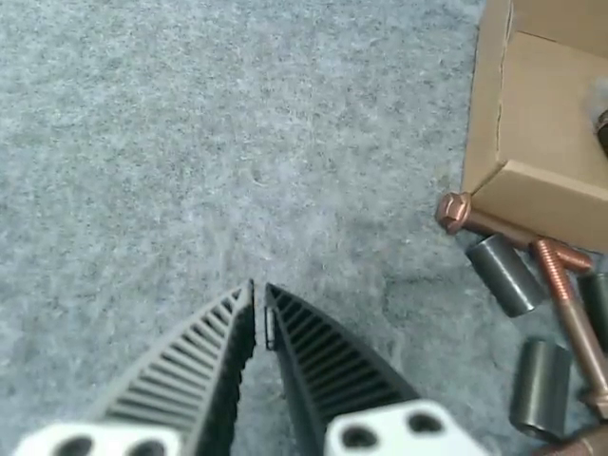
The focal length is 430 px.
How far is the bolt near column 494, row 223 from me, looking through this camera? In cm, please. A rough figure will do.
20 cm.

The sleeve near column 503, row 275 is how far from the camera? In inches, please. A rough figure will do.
7 in.

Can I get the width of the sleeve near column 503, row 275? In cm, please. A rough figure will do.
2 cm.

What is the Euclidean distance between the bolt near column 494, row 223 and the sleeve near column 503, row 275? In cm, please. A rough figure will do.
3 cm.

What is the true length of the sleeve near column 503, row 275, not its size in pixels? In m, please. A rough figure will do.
0.03 m.

